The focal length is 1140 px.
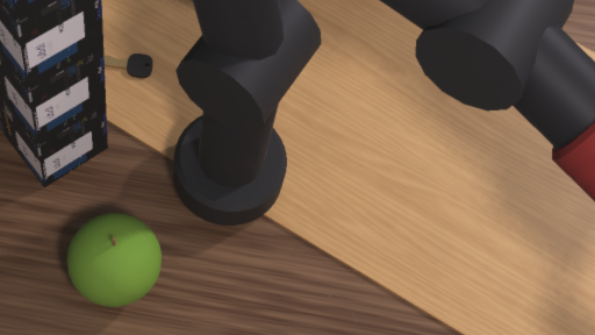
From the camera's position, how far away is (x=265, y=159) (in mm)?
824

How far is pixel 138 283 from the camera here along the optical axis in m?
0.766

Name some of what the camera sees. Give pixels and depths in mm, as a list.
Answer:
- key (133,64): 877 mm

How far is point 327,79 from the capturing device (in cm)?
89.9

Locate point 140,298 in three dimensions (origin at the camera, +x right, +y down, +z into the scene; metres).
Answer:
(-0.107, 0.089, 0.781)

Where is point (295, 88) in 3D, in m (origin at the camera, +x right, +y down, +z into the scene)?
(-0.001, -0.061, 0.891)

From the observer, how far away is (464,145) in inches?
35.03

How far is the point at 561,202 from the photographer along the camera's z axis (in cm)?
88.0

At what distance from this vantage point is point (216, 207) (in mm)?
807

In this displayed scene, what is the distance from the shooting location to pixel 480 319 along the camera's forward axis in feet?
2.728

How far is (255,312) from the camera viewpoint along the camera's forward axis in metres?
0.815
